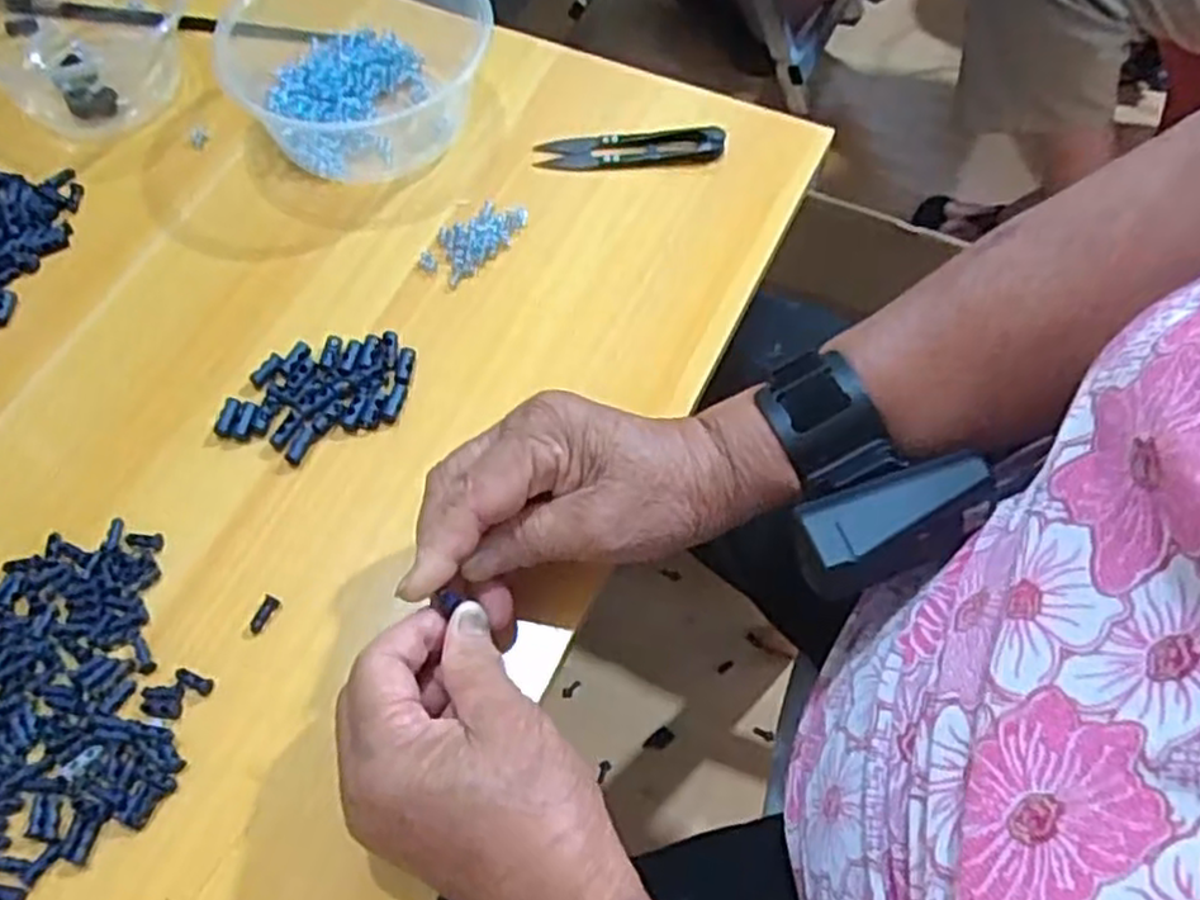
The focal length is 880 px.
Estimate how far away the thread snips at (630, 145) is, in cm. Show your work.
Edges: (536, 158), (725, 144)
Actual size ≈ 10.5 cm
Apparent size = √((725 − 536)² + (158 − 144)²) = 190 px
Depth = focal length × actual size / apparent size = 880 × 10.5 / 190 = 48.6 cm
